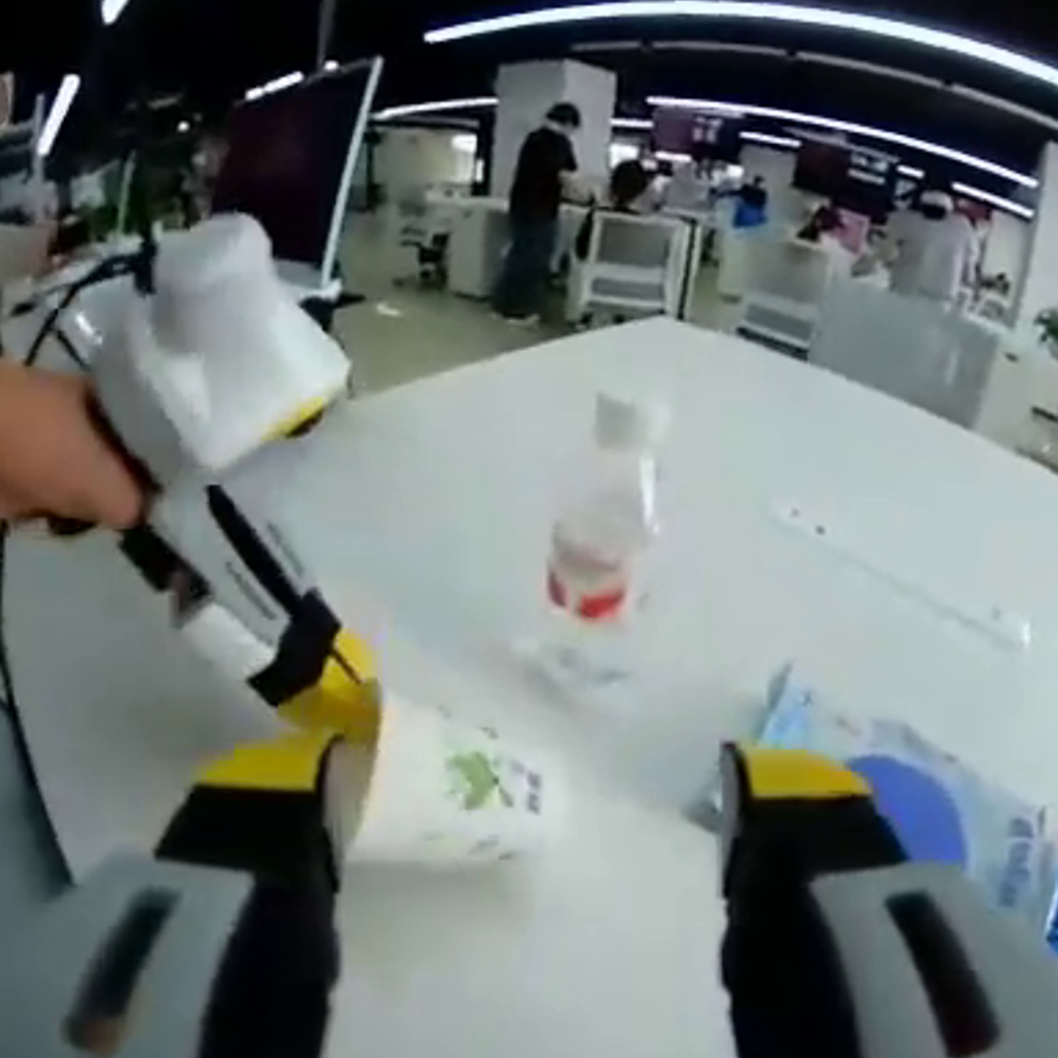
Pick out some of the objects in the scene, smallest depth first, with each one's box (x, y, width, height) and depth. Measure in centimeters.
- clear plastic bottle: [540, 394, 130, 298]; 26.6 cm
- white plastic strip: [774, 501, 256, 155]; 37.5 cm
- black computer monitor: [212, 58, 168, 234]; 52.5 cm
- white office chair: [733, 231, 110, 127]; 233.1 cm
- white office chair: [568, 212, 121, 108]; 277.4 cm
- white office chair: [394, 187, 36, 64]; 466.2 cm

